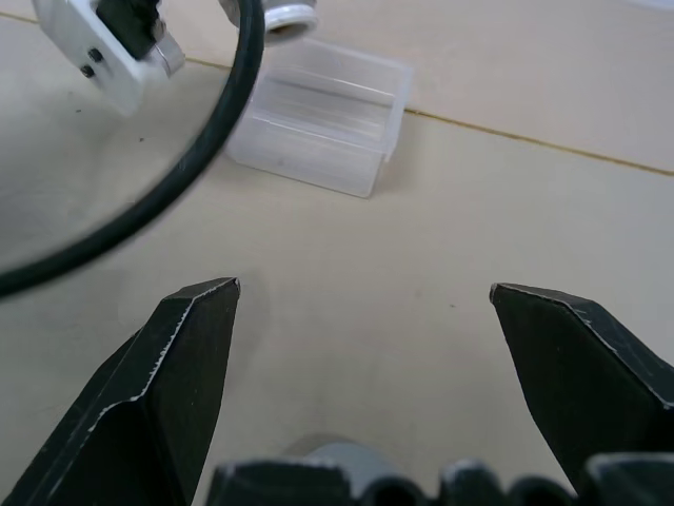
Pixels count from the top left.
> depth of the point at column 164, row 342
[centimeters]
6.5 centimeters
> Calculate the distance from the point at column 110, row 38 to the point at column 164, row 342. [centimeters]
15.3 centimeters
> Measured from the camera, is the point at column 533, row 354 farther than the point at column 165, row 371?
yep
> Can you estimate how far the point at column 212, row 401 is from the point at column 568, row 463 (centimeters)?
6.7 centimeters
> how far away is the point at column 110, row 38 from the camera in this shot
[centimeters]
16.4 centimeters
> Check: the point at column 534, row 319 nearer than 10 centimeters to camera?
yep
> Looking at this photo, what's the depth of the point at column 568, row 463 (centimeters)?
7.4 centimeters
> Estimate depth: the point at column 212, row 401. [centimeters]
8.2 centimeters
